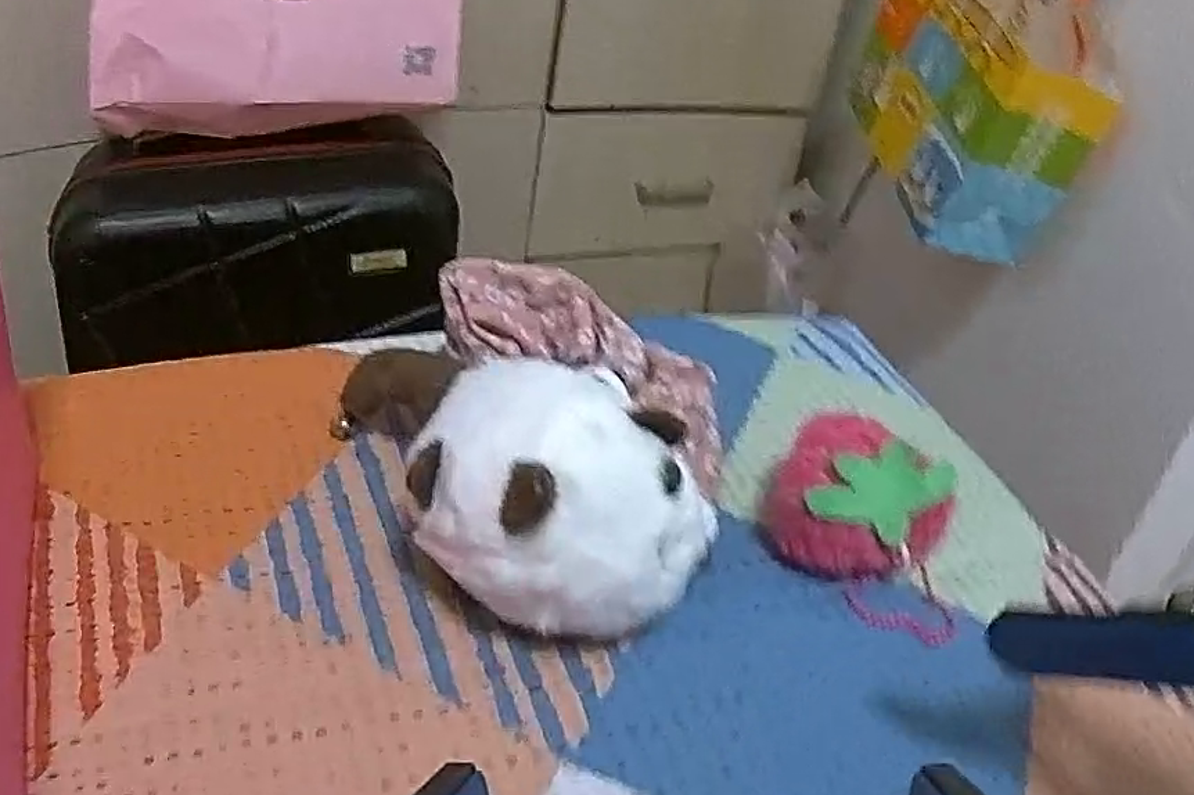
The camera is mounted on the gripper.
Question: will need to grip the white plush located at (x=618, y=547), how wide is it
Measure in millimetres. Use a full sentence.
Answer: A grasp on the white plush located at (x=618, y=547) requires a jaw opening of about 83 mm.

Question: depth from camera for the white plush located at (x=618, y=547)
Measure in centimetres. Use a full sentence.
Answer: The z-distance from the camera to the white plush located at (x=618, y=547) is 25.8 cm.

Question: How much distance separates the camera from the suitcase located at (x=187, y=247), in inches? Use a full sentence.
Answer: The distance between the lens and the suitcase located at (x=187, y=247) is 29.0 in.

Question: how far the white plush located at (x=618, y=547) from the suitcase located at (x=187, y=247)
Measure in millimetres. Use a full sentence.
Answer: The white plush located at (x=618, y=547) and the suitcase located at (x=187, y=247) are 658 mm apart.

